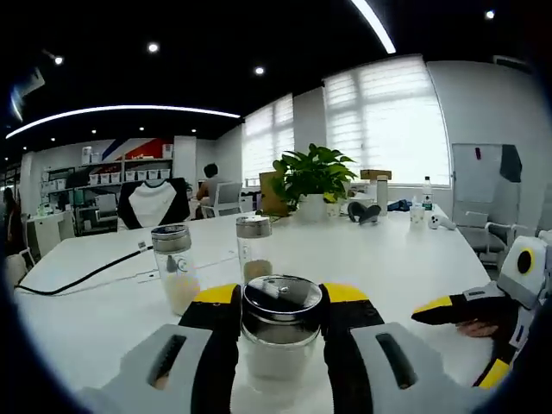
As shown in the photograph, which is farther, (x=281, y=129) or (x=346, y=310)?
(x=281, y=129)

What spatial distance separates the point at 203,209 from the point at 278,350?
8.836 ft

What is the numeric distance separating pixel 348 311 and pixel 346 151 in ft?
8.332

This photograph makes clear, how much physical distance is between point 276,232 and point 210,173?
7.400 feet

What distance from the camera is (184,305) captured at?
0.191 m

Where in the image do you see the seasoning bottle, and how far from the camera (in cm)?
[280, 336], 7.9 cm

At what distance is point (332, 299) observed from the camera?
82 mm

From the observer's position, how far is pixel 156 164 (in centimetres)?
381.4

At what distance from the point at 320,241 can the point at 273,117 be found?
334.6cm

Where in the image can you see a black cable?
[78, 281]

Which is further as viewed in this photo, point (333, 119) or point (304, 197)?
point (333, 119)

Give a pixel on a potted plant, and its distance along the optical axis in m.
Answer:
(311, 176), 0.776 m

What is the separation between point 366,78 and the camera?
6.140ft

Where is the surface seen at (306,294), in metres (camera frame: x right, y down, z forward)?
(0.014, 0.050, 0.092)

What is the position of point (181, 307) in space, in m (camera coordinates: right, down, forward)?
(-0.136, 0.138, 0.190)

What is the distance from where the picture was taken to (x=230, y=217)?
3.342 ft

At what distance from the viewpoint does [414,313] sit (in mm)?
125

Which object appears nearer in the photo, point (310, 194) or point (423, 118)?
point (310, 194)

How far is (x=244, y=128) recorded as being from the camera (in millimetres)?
4055

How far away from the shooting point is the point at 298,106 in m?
2.773
